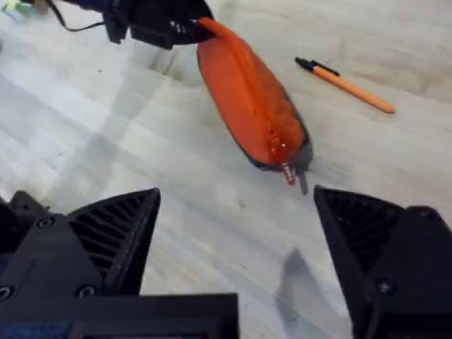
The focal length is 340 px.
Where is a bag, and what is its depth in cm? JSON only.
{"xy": [259, 114], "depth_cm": 36.4}
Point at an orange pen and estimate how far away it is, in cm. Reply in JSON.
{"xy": [321, 71], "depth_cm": 44.4}
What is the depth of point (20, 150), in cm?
64.6
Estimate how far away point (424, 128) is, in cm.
38.3
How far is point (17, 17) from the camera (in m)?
0.780
